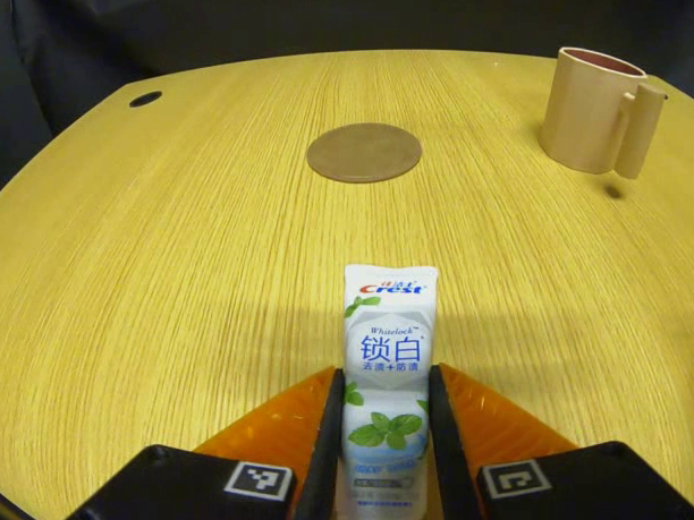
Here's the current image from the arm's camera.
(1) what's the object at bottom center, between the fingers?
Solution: a tube of Crest toothpaste
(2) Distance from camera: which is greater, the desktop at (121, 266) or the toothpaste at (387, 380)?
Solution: The desktop.
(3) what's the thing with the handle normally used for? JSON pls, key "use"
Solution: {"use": "holding drinks"}
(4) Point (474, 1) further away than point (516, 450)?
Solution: Yes.
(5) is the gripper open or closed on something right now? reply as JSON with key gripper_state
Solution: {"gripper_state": "closed"}
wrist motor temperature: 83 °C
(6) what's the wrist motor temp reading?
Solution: The wrist motor temperature is 83 °C.
